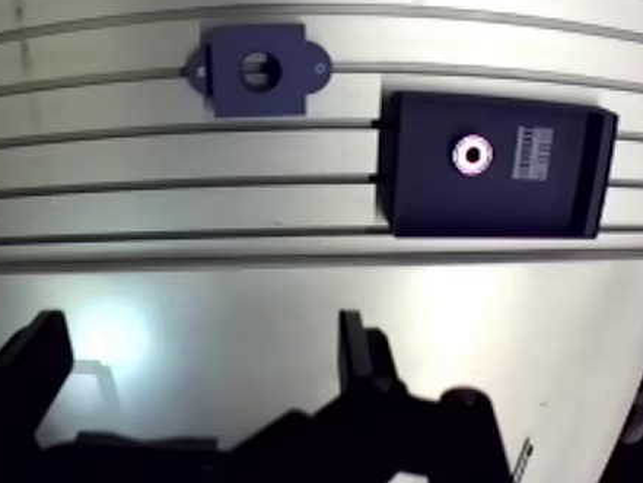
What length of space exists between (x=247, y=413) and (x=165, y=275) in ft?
0.604

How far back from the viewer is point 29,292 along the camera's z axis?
1.649 ft

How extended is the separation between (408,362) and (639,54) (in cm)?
39.4

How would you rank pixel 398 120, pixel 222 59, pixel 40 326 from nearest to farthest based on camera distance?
pixel 40 326 → pixel 222 59 → pixel 398 120

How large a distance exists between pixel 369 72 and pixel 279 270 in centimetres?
19.7

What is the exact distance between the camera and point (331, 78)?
1.503 feet

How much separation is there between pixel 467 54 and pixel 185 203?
0.283 meters

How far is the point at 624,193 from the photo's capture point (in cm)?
51.8

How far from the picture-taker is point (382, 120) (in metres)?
0.481

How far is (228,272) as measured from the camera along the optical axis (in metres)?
0.513

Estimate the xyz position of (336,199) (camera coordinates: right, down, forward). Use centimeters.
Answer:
(1.3, -3.8, 50.3)

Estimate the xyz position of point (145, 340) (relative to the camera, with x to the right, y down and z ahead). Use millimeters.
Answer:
(-177, 99, 538)

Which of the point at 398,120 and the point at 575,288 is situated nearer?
the point at 398,120

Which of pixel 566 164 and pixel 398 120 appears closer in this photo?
pixel 398 120

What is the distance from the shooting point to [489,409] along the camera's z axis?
0.114 metres

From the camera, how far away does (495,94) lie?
1.546ft

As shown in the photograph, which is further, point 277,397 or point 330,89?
point 277,397

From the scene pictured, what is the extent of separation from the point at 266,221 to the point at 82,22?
24.6cm

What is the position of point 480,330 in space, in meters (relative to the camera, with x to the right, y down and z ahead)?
(0.165, 0.091, 0.560)

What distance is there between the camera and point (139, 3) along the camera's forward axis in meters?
0.419

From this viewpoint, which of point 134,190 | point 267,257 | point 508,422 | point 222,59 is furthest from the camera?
point 508,422

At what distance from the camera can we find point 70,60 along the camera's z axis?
1.420 feet

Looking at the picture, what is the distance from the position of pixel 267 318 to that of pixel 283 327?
0.018 meters
